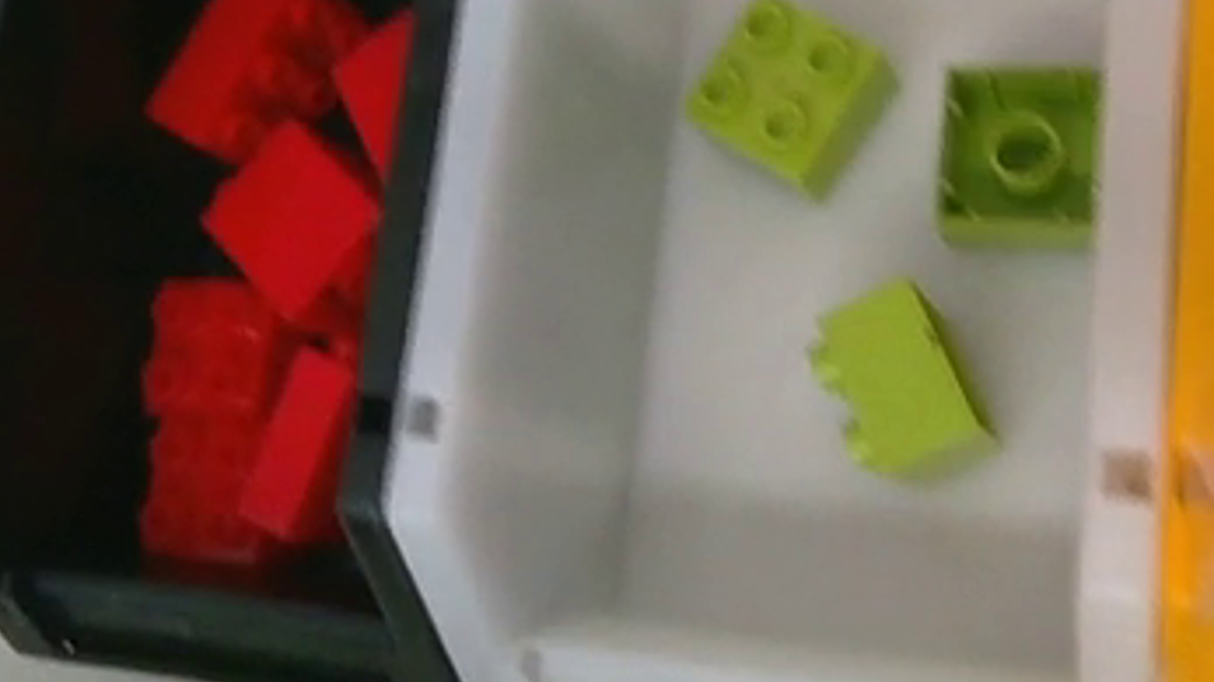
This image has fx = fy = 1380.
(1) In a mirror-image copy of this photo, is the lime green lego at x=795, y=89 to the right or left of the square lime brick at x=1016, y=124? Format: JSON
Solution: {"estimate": "right"}
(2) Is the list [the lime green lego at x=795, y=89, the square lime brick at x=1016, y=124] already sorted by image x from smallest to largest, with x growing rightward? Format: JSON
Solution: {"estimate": "yes"}
